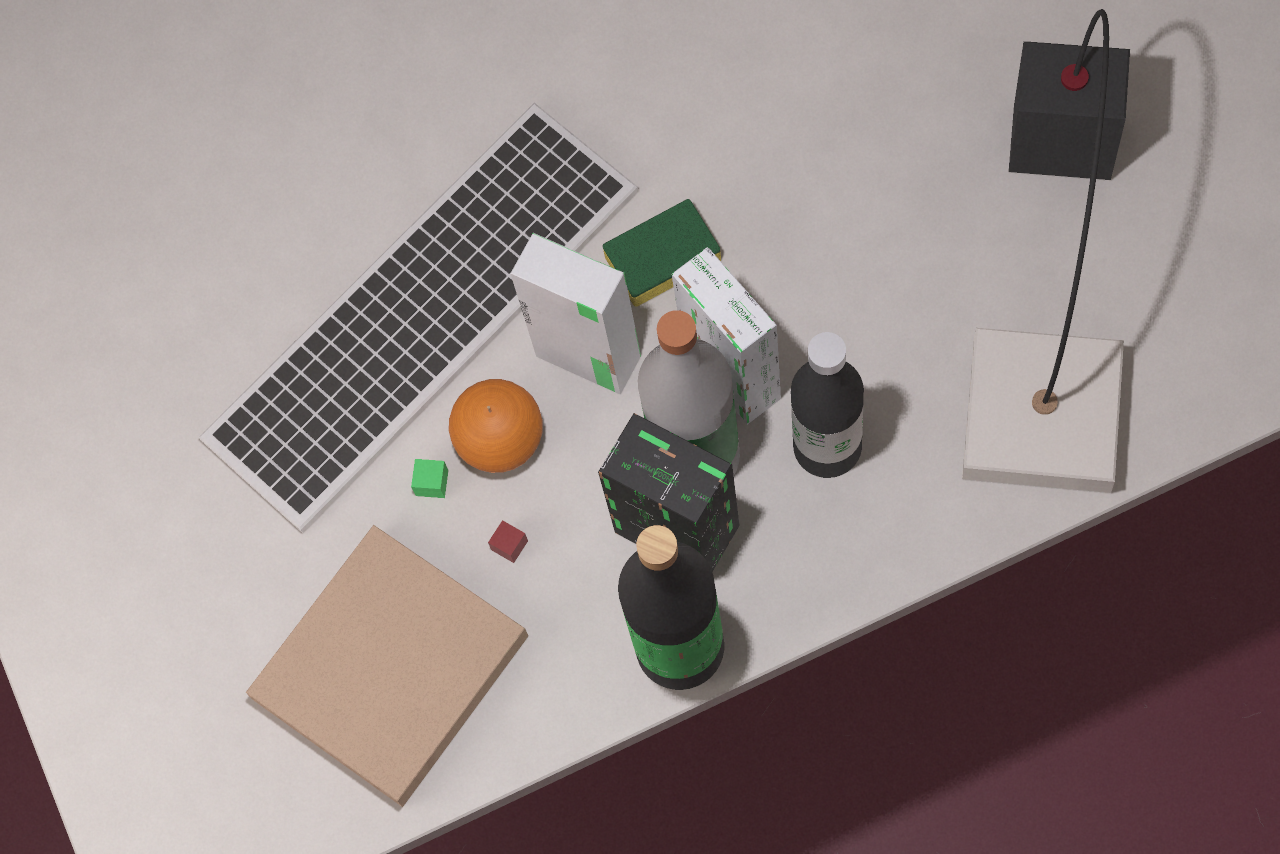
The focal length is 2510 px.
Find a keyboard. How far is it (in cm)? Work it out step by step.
Pixel: (413, 318)
Edge pixels: (250, 485), (585, 144)
Span in pixels = sqrt((585 - 250)^2 + (485 - 144)^2) = 478 px
Real span ≈ 43.2 cm
Distance from the camera = focal length * real span / span in pixels = 2510 * 43.2 / 478 = 226.8 cm
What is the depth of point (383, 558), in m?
2.159
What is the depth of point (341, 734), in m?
2.110
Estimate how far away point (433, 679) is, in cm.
212.0
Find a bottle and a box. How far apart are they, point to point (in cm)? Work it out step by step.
Bottle: at (690, 388), depth ≈ 198.1 cm
Box: at (388, 665), depth ≈ 212.7 cm
Gap across the image ≈ 34.3 cm
Depth gap = 212.7 - 198.1 = 14.6 cm
Distance = sqrt(gap across the image^2 + depth gap^2) = sqrt(34.3^2 + 14.6^2) = 37.3 cm
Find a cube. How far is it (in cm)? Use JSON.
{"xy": [508, 541], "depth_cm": 216.1}
